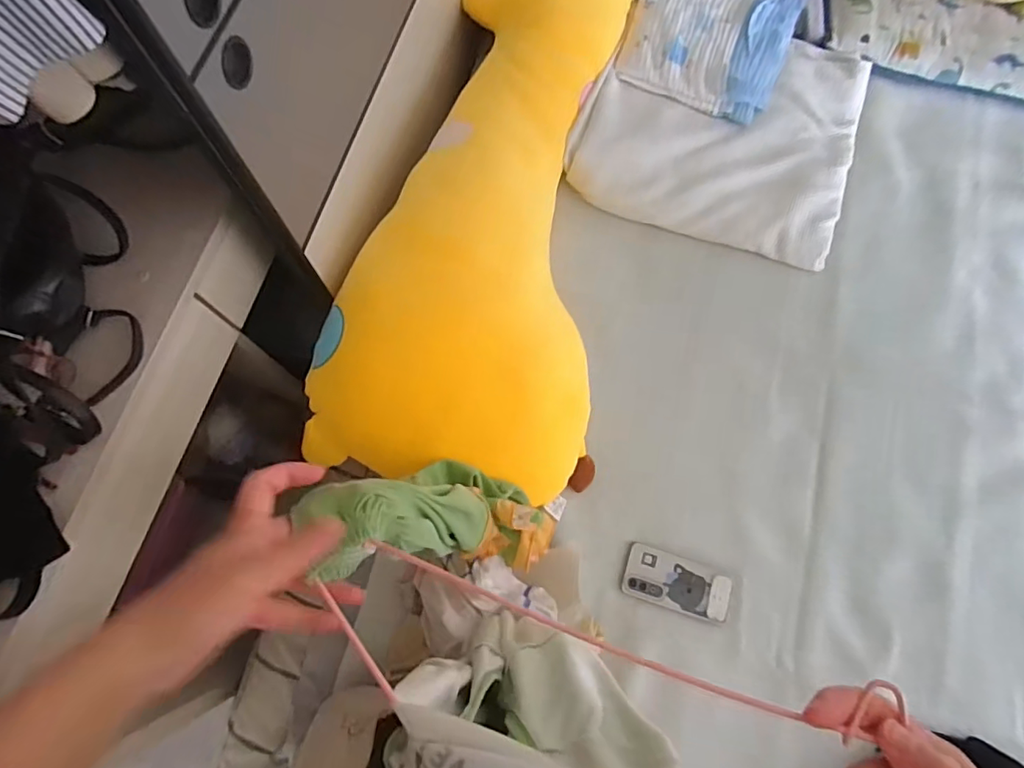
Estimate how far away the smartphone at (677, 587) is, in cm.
81.0
